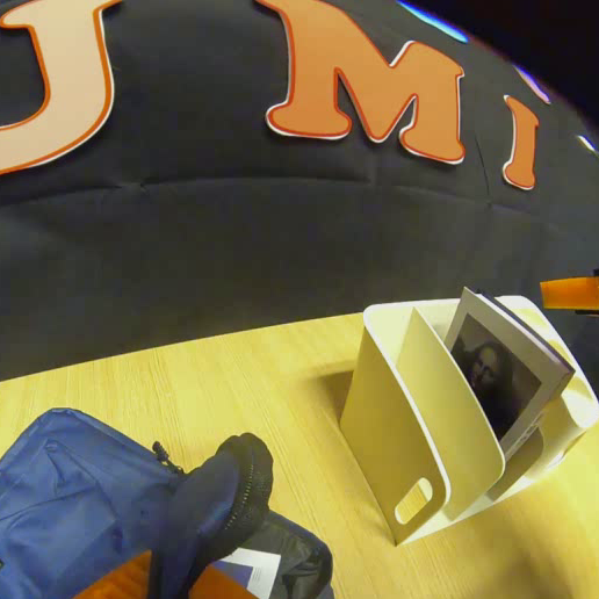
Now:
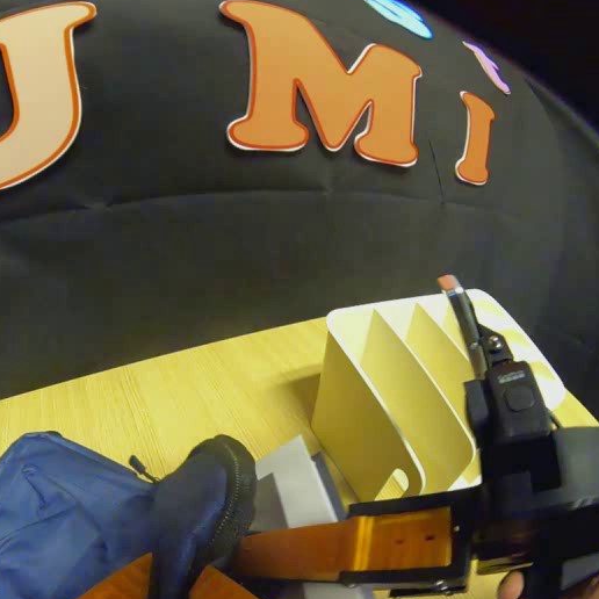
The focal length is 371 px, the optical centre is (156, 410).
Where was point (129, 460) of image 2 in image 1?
[153, 445]
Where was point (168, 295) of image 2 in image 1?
[203, 279]
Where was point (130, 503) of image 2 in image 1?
[150, 491]
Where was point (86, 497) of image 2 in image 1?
[106, 479]
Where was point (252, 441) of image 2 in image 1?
[277, 436]
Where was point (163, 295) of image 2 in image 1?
[197, 279]
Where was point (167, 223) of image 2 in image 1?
[204, 206]
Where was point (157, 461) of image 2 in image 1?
[179, 448]
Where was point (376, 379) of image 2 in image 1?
[410, 380]
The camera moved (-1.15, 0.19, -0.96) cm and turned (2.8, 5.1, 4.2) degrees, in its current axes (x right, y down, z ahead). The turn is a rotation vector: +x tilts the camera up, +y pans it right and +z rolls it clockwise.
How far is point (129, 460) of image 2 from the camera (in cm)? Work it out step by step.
Same point in image 1: (153, 445)
Lens distortion: too large to triangulate
Estimated depth ≈ 52.4 cm
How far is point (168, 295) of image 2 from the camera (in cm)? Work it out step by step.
Same point in image 1: (203, 279)
Lens distortion: too large to triangulate
Estimated depth ≈ 55.8 cm
